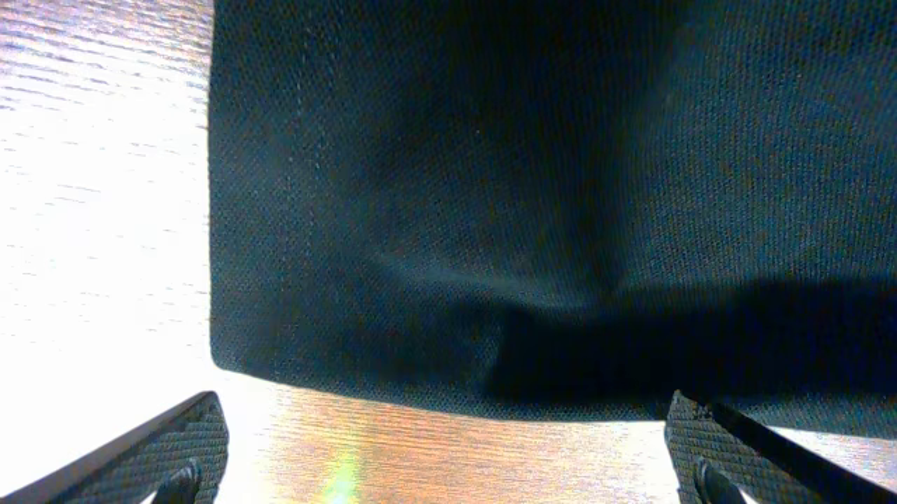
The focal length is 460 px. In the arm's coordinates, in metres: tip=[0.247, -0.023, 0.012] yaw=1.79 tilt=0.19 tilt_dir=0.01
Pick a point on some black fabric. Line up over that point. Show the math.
Black fabric: pixel (555, 193)
Going straight down, the gripper lands at: (449, 348)
Error right in the picture ≈ 0.019 m
Error up in the picture ≈ 0.041 m
Picture right, in the arm's axes = (cos(yaw), sin(yaw)) = (cos(1.79), sin(1.79)) = (-0.217, 0.976)
Picture up, in the arm's axes = (-sin(yaw), cos(yaw)) = (-0.976, -0.217)
Move = error right · picture right + error up · picture up = 0.019 · (-0.217, 0.976) + 0.041 · (-0.976, -0.217) = (-0.044, 0.010) m
New position = tip + move = (0.247, -0.023) + (-0.044, 0.010) = (0.203, -0.013) m
Length of the move = √((-0.044)² + 0.010²) = 0.045 m
Lined up before moving (within 0.02 m)? 0.045 ≥ 0.02, so no
